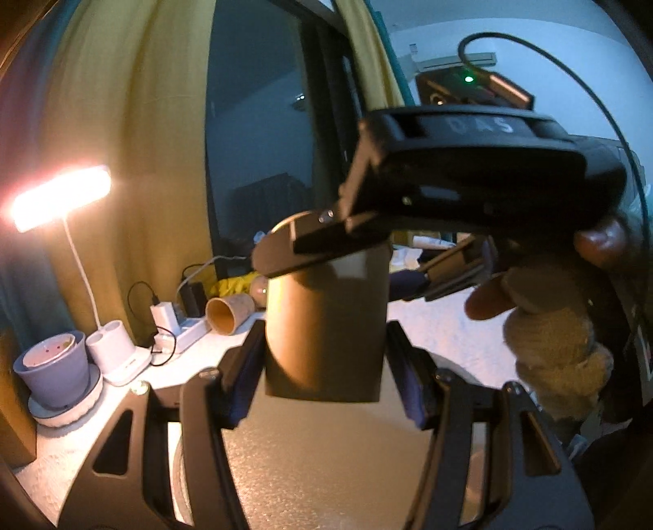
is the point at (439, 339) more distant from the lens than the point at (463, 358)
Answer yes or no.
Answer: Yes.
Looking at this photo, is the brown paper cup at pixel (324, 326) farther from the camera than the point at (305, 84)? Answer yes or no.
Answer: No.
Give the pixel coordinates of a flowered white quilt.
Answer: Not in this picture.
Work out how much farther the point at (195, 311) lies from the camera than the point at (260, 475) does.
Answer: 30.7cm.
